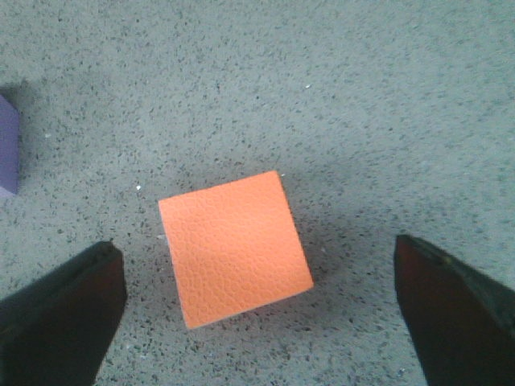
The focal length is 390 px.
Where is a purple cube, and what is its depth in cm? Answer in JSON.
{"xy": [6, 157], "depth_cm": 23.8}
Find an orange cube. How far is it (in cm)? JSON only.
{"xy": [234, 245], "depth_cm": 18.5}
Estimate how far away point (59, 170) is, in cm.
25.3
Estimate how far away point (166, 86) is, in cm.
28.2
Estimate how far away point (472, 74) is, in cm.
29.8
